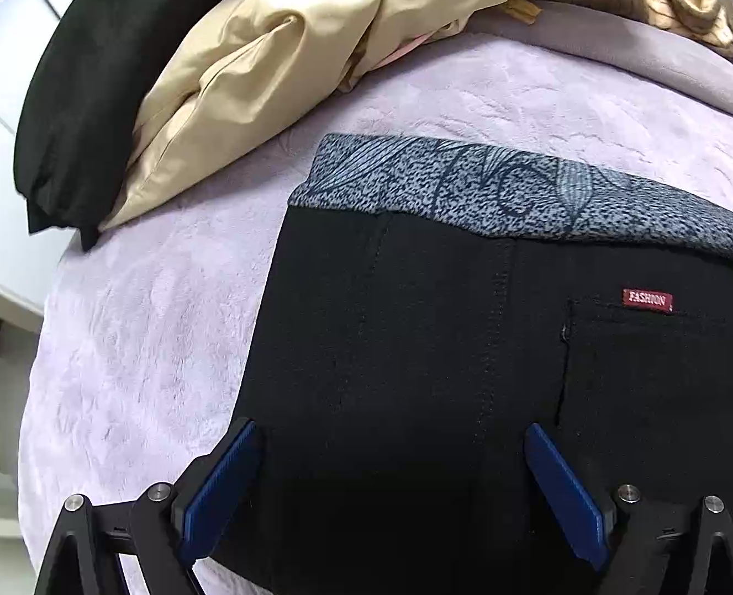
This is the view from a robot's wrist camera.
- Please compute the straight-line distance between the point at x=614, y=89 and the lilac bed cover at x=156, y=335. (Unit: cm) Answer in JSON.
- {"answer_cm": 30.9}
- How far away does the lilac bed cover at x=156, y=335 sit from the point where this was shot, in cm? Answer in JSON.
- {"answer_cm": 15.0}
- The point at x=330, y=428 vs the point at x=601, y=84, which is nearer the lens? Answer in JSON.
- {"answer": "point at x=330, y=428"}
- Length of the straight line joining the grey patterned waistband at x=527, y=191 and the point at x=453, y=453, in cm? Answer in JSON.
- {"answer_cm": 10.0}
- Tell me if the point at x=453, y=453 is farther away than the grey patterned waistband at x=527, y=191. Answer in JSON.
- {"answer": false}
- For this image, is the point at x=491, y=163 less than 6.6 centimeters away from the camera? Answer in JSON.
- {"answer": false}
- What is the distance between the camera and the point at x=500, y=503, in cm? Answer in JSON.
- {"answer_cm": 8.6}
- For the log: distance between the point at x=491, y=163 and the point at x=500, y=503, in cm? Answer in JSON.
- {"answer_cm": 12.9}
